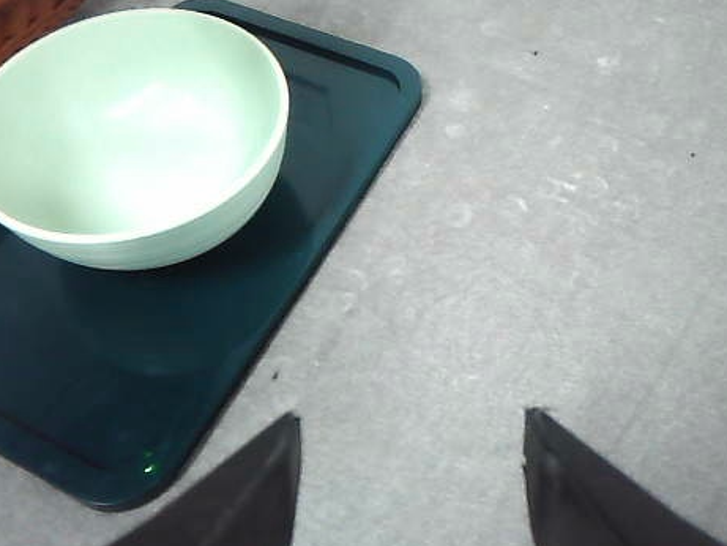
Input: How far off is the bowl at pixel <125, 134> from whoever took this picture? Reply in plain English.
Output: That's 35.6 centimeters.
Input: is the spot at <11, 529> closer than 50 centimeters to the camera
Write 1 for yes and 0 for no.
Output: 1
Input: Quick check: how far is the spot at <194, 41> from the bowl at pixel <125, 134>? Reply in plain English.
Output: About 5.7 centimeters, straight-line.
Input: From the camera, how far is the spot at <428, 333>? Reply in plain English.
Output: Roughly 31.2 centimeters from the viewpoint.
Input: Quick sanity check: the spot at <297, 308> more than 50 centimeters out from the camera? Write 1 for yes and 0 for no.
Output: 0
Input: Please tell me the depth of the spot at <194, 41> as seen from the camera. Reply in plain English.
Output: The depth is 34.2 centimeters.
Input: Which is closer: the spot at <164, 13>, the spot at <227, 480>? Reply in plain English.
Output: The spot at <227, 480> is closest.
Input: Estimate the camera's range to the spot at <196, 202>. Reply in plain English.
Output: Maybe 34.6 centimeters.
